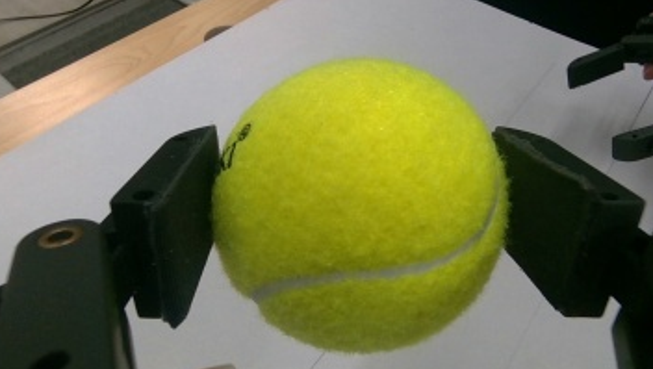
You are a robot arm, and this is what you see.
Which is more close to camera, the tennis ball @ (357, 204) or the table @ (492, 23)?
(a) the tennis ball (b) the table

a

Need depth of point (99, 229) from the camera.
(a) 58.5 cm (b) 29.6 cm (c) 15.0 cm (d) 7.6 cm

d

If I drew a straight line from point (177, 314) to the tennis ball @ (357, 204), how long would it be?
(a) 4.4 cm (b) 3.1 cm (c) 6.3 cm

a

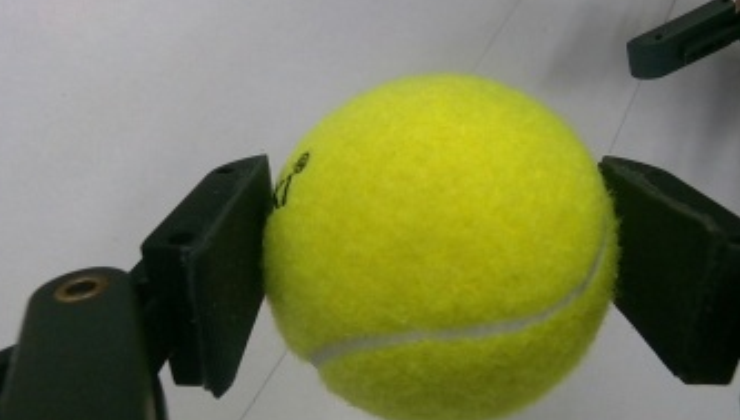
Which is more close to camera, the tennis ball @ (436, 250) or point (87, 45)?
(a) the tennis ball @ (436, 250) (b) point (87, 45)

a

Need depth of point (641, 330) from the camera.
(a) 14.6 cm (b) 9.2 cm (c) 5.9 cm (d) 3.7 cm

b

If I drew a straight line from the tennis ball @ (436, 250) to point (325, 356), how long would it be?
(a) 6.2 cm (b) 3.0 cm

b

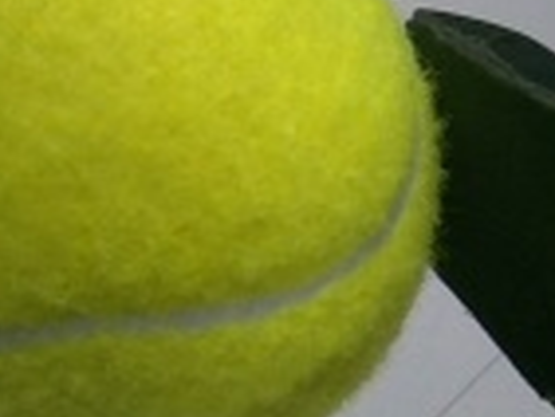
Which is more close to camera, point (462, 112) or the yellow tennis ball @ (127, 175)?
(a) point (462, 112) (b) the yellow tennis ball @ (127, 175)

b

Need depth of point (324, 119) from the camera.
(a) 14.5 cm (b) 8.4 cm

b

If I drew a straight line from point (324, 119) to the yellow tennis ball @ (127, 175), how long would it be?

2.0 cm.

